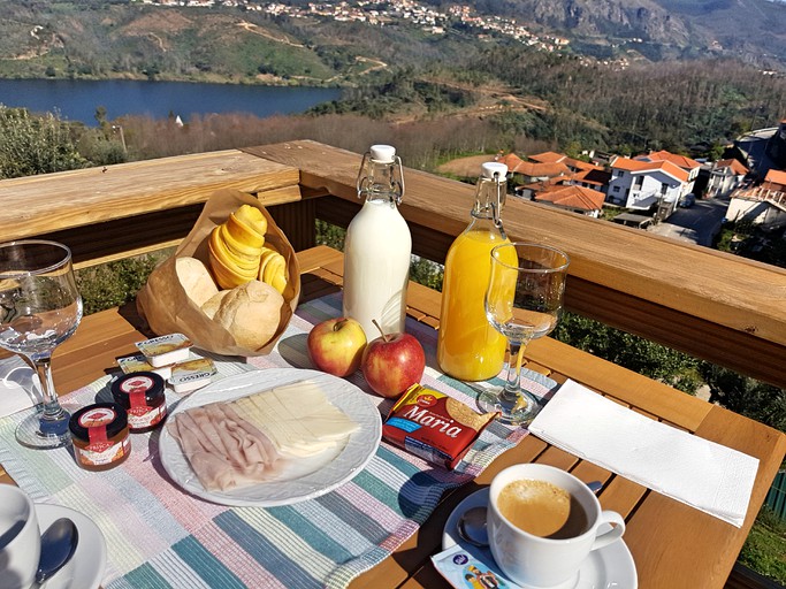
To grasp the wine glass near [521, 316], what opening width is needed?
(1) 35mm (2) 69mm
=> (2) 69mm
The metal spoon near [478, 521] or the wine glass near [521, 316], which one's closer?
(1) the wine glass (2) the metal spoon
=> (2) the metal spoon
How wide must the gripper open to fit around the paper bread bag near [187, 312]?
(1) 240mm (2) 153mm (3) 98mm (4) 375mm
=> (2) 153mm
